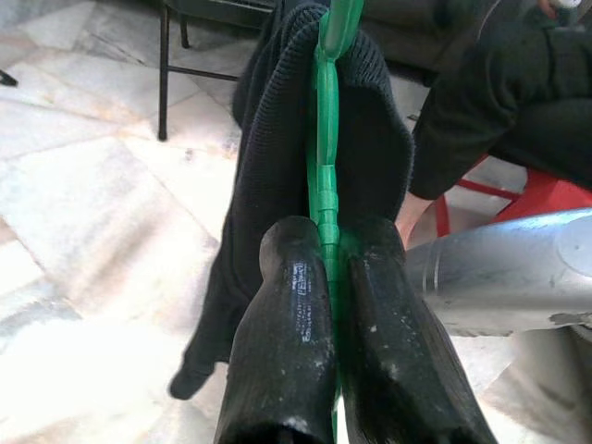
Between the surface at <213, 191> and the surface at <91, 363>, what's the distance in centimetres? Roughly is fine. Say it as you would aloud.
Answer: forty-seven centimetres
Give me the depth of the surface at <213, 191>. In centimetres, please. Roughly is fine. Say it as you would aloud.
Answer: ninety-six centimetres
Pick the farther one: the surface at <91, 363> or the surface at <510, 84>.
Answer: the surface at <91, 363>
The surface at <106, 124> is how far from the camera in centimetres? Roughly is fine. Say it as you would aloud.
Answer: ninety-eight centimetres
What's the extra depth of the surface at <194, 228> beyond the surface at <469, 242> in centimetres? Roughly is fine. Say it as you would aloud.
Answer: sixty centimetres
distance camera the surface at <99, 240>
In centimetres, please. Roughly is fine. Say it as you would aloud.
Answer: eighty-one centimetres
